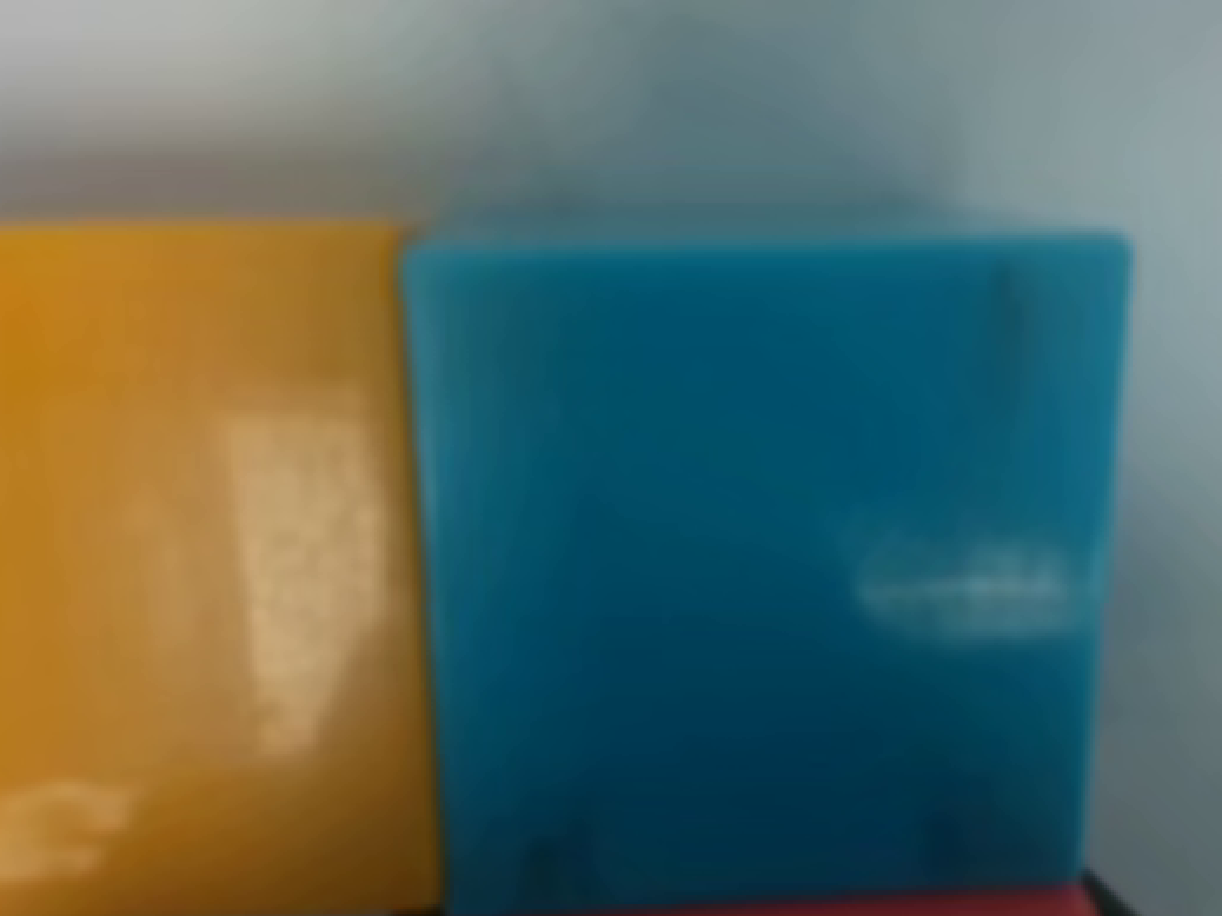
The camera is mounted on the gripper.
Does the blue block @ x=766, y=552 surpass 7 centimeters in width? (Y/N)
N

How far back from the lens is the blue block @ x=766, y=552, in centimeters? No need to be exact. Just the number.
9

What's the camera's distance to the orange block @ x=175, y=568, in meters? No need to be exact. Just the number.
0.09

